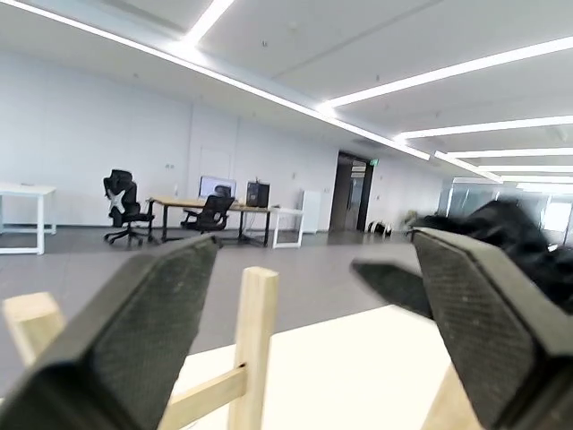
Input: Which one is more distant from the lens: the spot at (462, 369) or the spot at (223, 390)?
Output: spot at (223, 390)
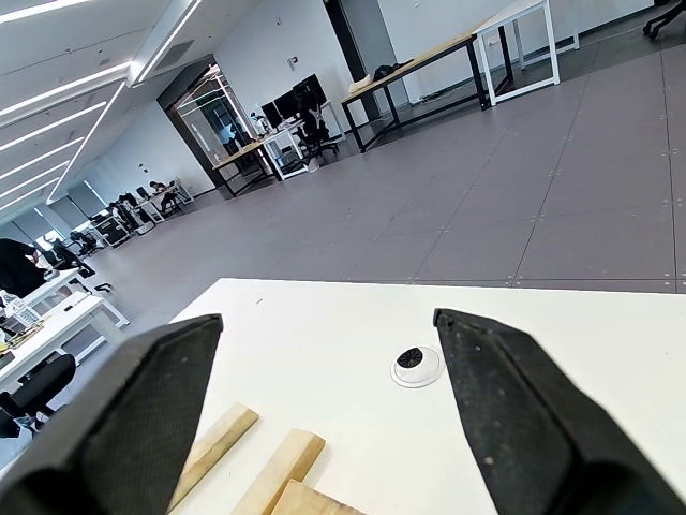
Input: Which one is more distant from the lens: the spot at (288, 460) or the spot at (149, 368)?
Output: spot at (288, 460)
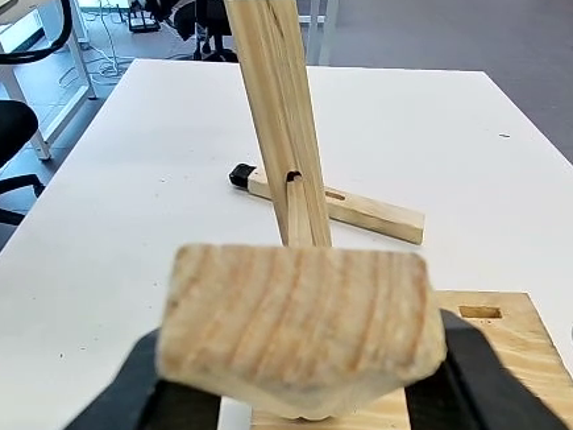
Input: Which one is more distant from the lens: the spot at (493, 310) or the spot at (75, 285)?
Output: spot at (75, 285)
